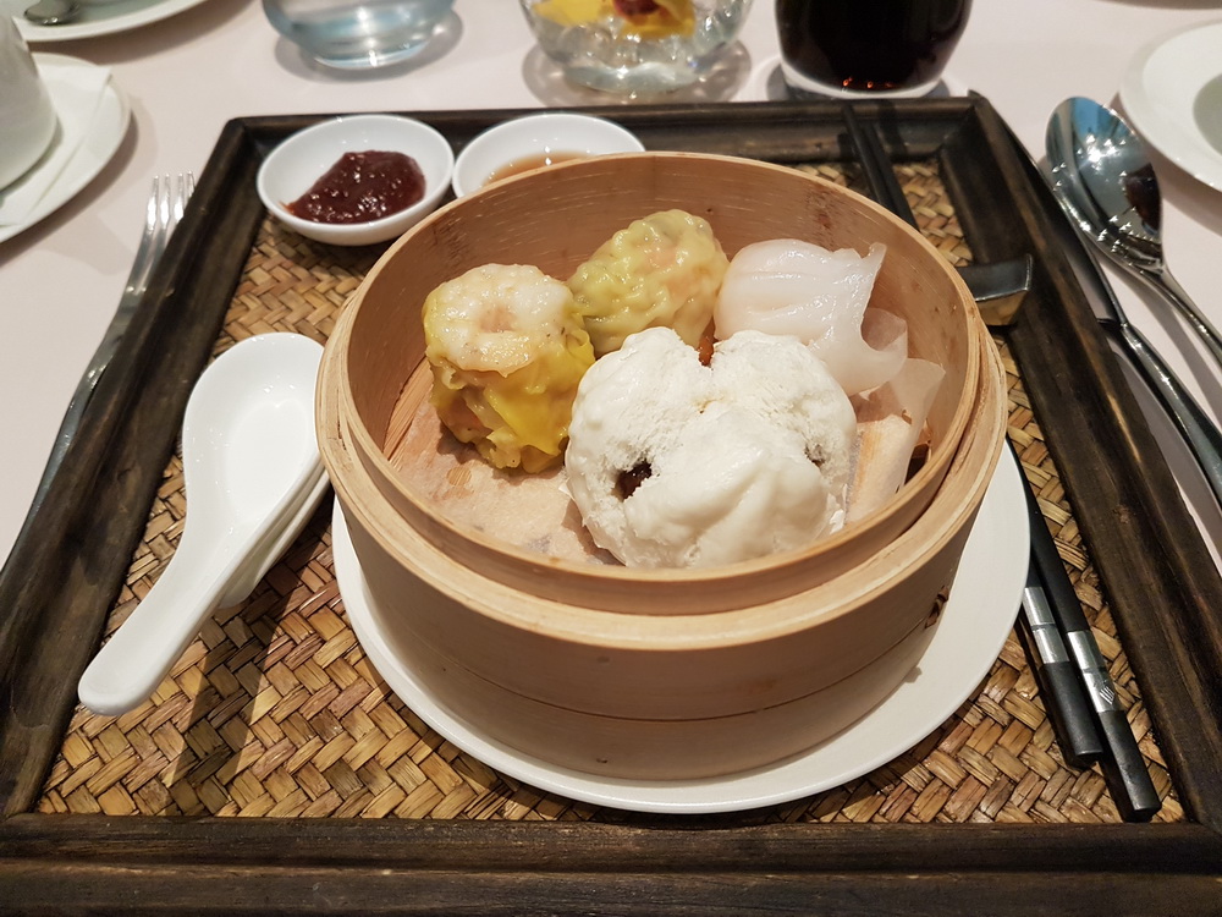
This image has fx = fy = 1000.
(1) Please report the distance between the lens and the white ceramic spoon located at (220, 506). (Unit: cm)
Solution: 27.2 centimetres
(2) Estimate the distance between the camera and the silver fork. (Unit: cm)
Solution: 34.1 centimetres
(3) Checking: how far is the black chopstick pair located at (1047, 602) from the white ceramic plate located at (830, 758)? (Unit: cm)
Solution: 7.5 centimetres
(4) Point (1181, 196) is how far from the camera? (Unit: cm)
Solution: 37.2 centimetres
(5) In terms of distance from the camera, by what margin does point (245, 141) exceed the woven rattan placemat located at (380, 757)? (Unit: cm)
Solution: 15.0 centimetres
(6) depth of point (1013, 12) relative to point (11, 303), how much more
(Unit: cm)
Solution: 11.7 centimetres
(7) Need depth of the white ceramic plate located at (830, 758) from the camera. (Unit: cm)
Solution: 22.4 centimetres
